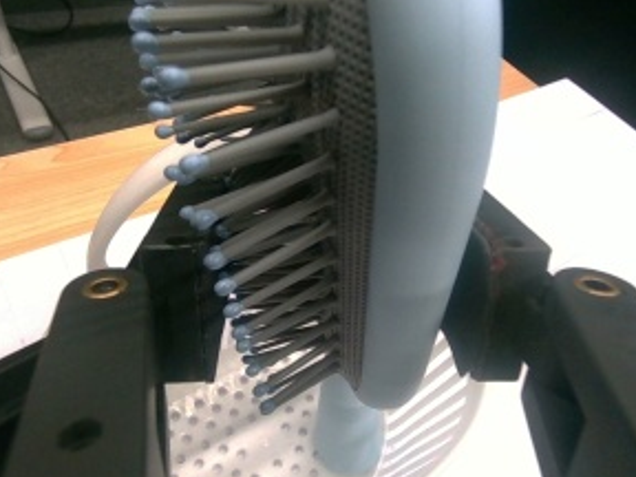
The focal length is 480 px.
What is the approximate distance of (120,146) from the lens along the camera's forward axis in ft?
1.099

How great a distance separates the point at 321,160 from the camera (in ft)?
0.253

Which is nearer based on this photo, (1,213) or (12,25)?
(1,213)

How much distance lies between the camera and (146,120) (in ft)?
4.310

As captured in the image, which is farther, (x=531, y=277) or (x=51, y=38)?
(x=51, y=38)

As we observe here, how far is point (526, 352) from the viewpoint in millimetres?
85

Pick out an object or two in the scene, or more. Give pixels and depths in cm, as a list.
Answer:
- basket (219,449): 20.6 cm
- hairbrush (418,197): 7.0 cm

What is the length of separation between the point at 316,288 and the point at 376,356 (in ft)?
0.057

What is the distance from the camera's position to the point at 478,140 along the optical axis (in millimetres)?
67

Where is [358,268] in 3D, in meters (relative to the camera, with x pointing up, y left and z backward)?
(-0.005, -0.007, -0.082)

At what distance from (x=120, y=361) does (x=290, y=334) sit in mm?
40

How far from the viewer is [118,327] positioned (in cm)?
6.8

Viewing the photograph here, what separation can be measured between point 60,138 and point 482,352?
1335 millimetres

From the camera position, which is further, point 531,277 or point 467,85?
point 531,277

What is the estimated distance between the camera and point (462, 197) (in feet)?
0.233

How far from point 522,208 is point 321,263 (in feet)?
1.034

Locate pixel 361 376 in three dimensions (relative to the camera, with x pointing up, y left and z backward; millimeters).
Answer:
(-28, -9, -97)

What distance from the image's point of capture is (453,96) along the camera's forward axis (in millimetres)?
62
